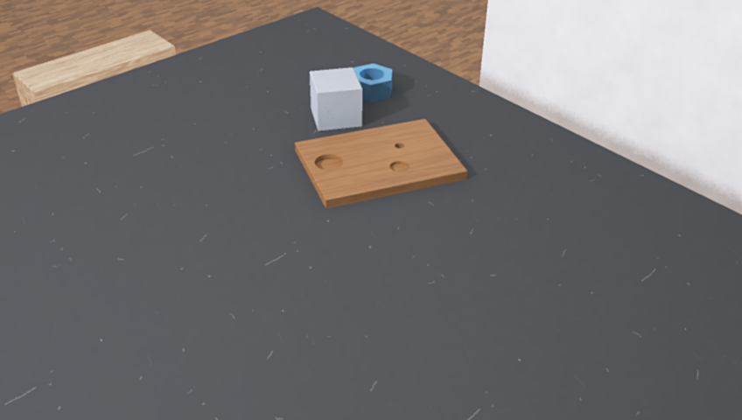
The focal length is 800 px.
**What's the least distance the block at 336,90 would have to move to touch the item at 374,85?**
around 0.5 in

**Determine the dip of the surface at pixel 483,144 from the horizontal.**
around 0°

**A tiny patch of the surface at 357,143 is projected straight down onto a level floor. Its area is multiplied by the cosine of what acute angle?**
around 0°

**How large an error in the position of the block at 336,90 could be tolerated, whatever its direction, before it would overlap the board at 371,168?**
around 0.7 in

